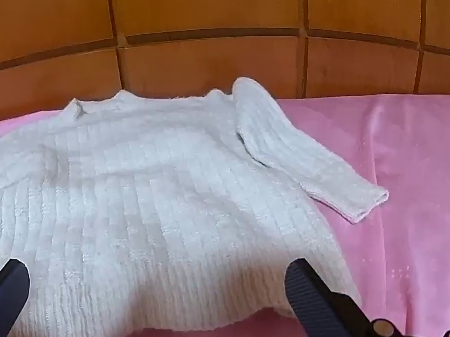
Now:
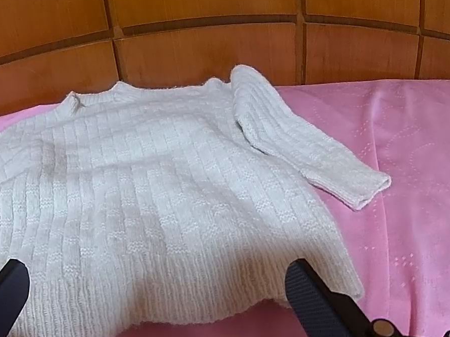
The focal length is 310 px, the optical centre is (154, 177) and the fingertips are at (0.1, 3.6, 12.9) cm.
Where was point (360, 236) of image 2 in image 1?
[358, 248]
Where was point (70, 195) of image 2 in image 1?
[73, 201]
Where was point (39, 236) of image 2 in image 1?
[42, 241]
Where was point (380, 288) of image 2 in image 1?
[376, 299]
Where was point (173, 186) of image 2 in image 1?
[175, 195]
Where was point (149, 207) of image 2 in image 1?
[151, 215]
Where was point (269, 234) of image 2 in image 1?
[270, 245]
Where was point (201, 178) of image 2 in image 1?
[204, 188]
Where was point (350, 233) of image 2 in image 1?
[348, 245]
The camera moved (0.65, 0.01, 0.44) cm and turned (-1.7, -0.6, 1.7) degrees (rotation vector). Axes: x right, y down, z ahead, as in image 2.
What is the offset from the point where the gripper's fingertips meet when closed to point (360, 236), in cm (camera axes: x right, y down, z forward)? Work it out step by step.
Match in image 1: (358, 248)
Lens distortion: too large to triangulate
Depth by eye ≈ 25.0 cm
Right of the camera ≈ 20.1 cm
Down from the camera ≈ 5.7 cm
From the fingertips = (right, down, depth) - fingertips = (20.1, 5.7, 25.0) - (0.1, 3.6, 12.9) = (20.0, 2.1, 12.1) cm
Between the fingers? no
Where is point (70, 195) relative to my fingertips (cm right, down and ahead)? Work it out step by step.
Match in image 1: (73, 201)
Lens distortion: small
Corrected for the turn = (73, 201) rotated by (1.7, 0.6, -1.7) degrees = (77, 194)
Shift in x = 77 - 70 = 7 px, too small to triangulate
Depth by eye ≈ 33.2 cm
Right of the camera ≈ -9.2 cm
Down from the camera ≈ 1.9 cm
From the fingertips = (right, down, depth) - fingertips = (-9.2, 1.9, 33.2) - (0.1, 3.6, 12.9) = (-9.3, -1.7, 20.3) cm
Between the fingers? no
